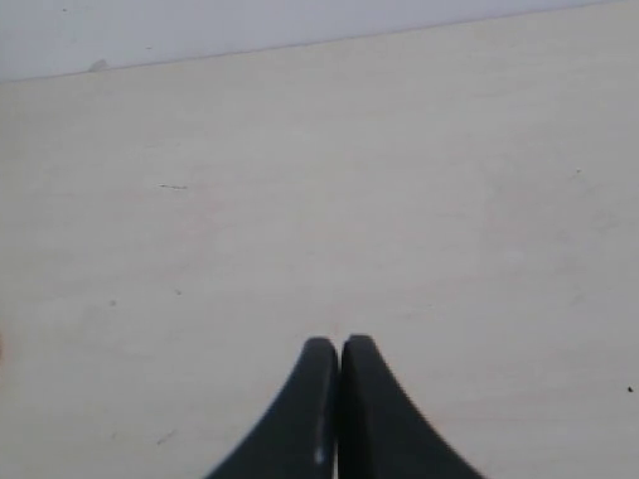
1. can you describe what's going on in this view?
the camera is looking at a mostly empty, pale flat surface with a few small dark marks on it. two dark gripper fingers poke up from the bottom, close together. there's a bit of something reddish just peeking in at the left edge.
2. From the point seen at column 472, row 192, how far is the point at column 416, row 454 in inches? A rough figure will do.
Somewhere around 14 in.
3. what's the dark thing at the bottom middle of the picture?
the gripper's fingers
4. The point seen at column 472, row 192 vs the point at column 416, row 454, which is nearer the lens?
The nearer one is the point at column 416, row 454.
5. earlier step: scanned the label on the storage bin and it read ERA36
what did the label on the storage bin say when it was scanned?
the label on the bin said ERA36.
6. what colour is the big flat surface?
pale beige or off-white
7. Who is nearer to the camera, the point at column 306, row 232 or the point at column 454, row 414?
The point at column 454, row 414 is in front.
